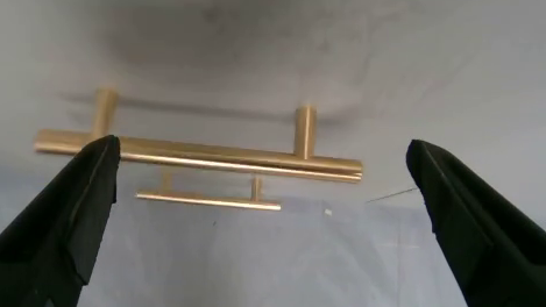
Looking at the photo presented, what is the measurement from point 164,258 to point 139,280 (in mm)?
46

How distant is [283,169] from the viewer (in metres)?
0.20

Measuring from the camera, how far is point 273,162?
0.652 feet

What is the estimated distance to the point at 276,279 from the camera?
0.54 m

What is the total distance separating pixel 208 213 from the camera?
0.55m

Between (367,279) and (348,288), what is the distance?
0.03 m

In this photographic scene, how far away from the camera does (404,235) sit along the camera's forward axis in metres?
0.58

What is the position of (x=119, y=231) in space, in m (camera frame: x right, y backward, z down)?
(-0.220, -0.526, 0.112)

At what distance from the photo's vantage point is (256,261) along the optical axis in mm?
543

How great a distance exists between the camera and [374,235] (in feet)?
1.87

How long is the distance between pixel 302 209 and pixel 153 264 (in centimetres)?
22.7

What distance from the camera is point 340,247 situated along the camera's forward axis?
0.56 m

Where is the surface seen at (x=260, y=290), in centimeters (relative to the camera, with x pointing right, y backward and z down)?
(-1.9, -53.8, 19.3)

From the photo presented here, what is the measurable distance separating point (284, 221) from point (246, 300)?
12.3cm

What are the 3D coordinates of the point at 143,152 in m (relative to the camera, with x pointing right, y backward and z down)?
(-0.065, -0.187, 0.000)

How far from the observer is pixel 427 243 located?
58.2 centimetres

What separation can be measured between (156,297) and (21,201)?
9.41 inches
